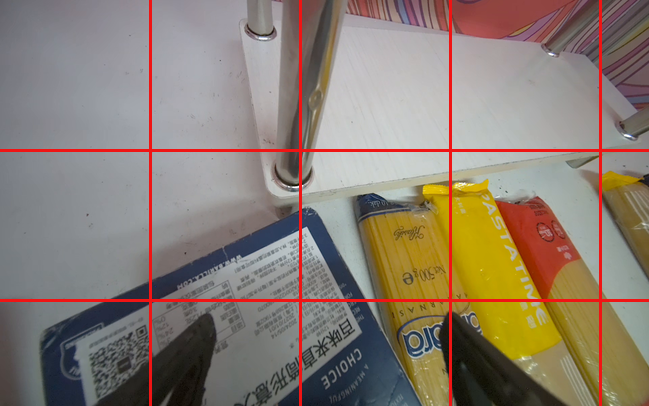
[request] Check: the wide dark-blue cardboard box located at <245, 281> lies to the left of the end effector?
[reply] yes
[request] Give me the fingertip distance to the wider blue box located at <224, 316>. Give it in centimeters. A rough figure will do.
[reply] 6
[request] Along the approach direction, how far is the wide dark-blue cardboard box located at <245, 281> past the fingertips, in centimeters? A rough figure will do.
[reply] 3
